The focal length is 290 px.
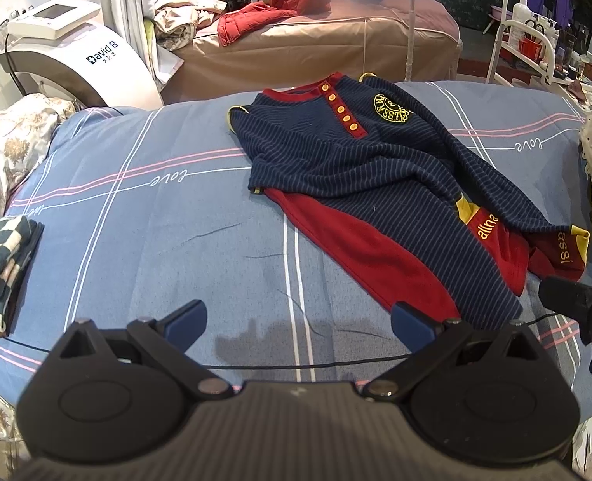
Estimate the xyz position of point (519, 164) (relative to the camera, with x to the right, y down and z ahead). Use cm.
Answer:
(37.0, -12.3, 36.4)

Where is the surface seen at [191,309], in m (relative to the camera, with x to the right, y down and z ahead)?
(-0.048, 0.032, 0.125)

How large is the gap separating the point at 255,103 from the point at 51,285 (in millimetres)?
466

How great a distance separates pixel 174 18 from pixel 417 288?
1254mm

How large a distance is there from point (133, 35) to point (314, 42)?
732mm

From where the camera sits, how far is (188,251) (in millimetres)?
348

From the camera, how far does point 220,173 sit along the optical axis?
0.42 metres

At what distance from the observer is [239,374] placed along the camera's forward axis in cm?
25.9

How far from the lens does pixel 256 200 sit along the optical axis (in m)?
0.38

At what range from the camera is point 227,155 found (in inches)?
17.16

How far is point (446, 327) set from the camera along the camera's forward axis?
94mm

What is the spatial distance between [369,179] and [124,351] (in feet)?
1.00

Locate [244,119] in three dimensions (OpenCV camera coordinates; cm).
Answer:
(-8.3, -19.2, 43.3)

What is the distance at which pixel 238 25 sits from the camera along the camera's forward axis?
909mm

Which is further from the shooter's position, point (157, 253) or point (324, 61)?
point (324, 61)

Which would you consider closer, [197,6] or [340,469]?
[340,469]

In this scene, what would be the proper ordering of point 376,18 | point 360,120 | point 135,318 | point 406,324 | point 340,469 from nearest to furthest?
point 340,469
point 406,324
point 135,318
point 360,120
point 376,18

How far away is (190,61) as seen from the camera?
3.245ft

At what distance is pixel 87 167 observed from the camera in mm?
473

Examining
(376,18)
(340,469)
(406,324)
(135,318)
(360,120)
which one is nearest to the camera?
(340,469)

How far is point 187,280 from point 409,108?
15.46 inches

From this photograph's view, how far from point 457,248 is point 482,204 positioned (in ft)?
0.38
